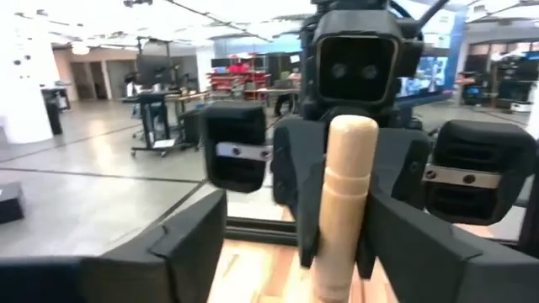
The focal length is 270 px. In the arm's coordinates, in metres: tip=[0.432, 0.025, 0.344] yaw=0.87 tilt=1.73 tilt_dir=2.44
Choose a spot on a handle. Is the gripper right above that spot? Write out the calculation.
Handle: at (347, 202)
Going straight down, the gripper lands at: (296, 237)
Error right in the picture: about 0.018 m
Error up in the picture: about -0.010 m, ignoring height (the point only appears above the landing spot because of the viewpoint)
Picture right, in the arm's axes = (cos(yaw), sin(yaw)) = (cos(0.87), sin(0.87)) = (0.645, 0.764)
Picture up, in the arm's axes = (-sin(yaw), cos(yaw)) = (-0.764, 0.645)
Move = error right * picture right + error up * picture up = 0.018 * (0.645, 0.764) + (-0.010) * (-0.764, 0.645) = (0.019, 0.007) m
New position = tip + move = (0.432, 0.025) + (0.019, 0.007) = (0.451, 0.032) m
Distance to move = sqrt(0.019^2 + 0.007^2) = 0.02025 m
Lined up (within 0.02 m)? 0.02025 >= 0.02, so no
